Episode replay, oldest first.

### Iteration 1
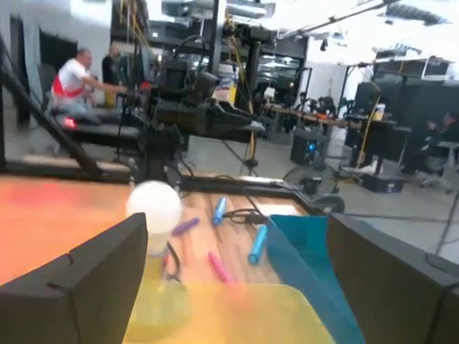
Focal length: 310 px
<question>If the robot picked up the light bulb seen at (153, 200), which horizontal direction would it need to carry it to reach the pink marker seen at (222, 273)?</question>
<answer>Right.</answer>

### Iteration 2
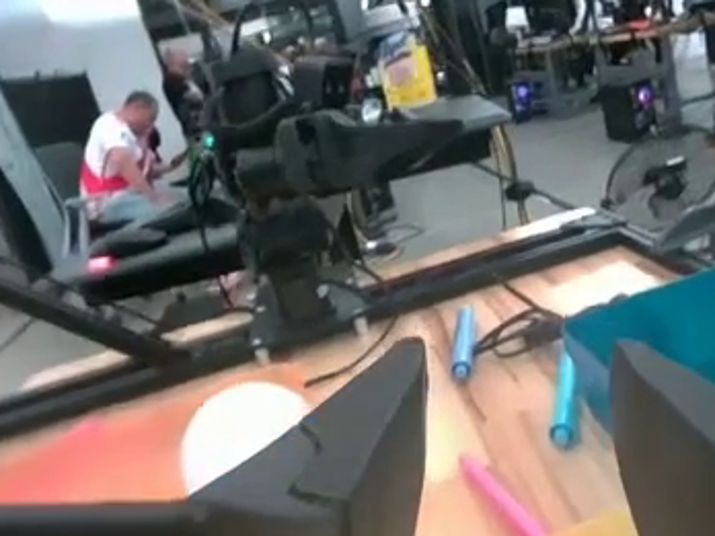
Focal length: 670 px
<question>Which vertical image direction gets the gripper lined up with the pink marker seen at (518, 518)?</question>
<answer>Down.</answer>
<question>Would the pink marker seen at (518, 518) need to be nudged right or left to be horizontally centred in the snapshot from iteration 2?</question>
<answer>Left.</answer>
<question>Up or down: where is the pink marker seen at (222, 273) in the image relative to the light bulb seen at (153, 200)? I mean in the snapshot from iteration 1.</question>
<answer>Down.</answer>
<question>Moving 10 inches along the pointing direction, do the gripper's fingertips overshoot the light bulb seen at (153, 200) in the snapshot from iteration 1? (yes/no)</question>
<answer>Yes.</answer>
